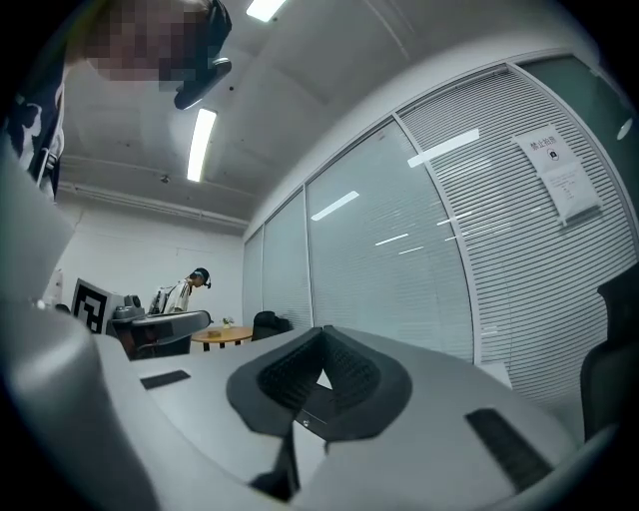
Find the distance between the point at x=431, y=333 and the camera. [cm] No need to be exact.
The point at x=431, y=333 sits about 60 centimetres away.
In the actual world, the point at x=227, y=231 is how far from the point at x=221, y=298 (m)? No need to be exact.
It's about 1.48 metres.
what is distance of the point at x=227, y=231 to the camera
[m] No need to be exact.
Approximately 3.06 metres.
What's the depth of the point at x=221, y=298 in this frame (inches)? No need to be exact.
The depth is 102 inches.
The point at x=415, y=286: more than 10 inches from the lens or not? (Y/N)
Y.
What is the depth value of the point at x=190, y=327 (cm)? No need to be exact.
15 centimetres, roughly.
